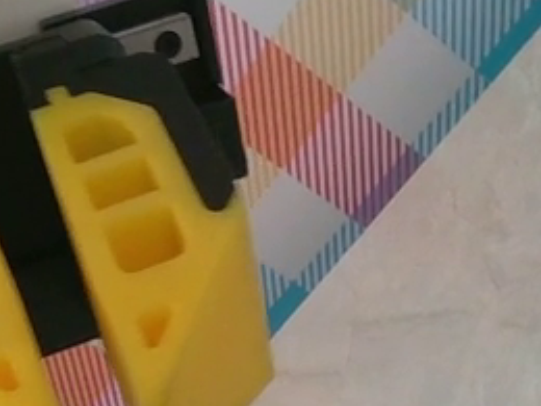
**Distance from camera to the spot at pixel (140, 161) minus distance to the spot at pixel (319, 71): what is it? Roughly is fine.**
-65 cm.

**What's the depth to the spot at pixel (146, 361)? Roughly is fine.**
10 cm.

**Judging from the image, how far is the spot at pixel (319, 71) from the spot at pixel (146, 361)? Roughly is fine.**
69 cm.

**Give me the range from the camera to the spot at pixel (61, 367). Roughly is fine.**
83 cm.

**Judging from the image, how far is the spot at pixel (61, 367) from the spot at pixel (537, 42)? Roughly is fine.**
54 cm.

